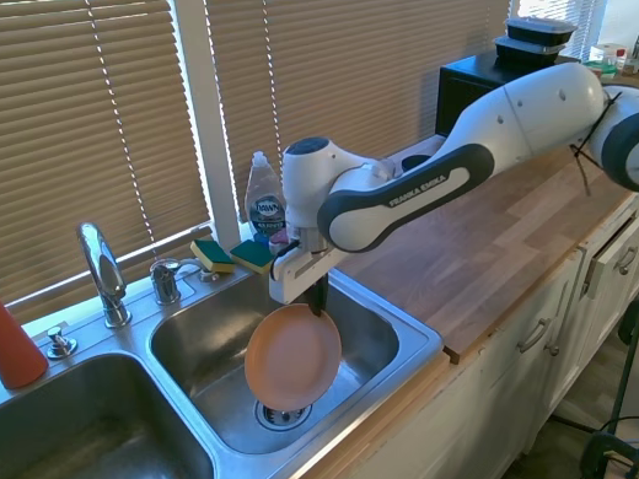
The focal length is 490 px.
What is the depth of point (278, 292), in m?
0.817
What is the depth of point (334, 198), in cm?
69.7
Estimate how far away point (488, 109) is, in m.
0.669
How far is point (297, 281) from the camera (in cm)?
83.1
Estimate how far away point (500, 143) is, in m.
0.661
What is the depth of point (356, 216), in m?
0.681
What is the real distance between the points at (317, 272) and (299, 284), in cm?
4.9
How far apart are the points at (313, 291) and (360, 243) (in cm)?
23.6
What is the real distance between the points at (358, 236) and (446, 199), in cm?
13.2
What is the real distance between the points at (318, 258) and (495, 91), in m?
0.405
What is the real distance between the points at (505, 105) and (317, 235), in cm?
35.3
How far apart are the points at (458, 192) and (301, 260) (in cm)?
29.7
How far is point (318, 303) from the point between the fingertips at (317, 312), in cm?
3.5
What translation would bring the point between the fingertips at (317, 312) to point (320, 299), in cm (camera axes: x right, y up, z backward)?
0.6, 3.2, 2.8
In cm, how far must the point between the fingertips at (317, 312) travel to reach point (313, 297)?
5.5
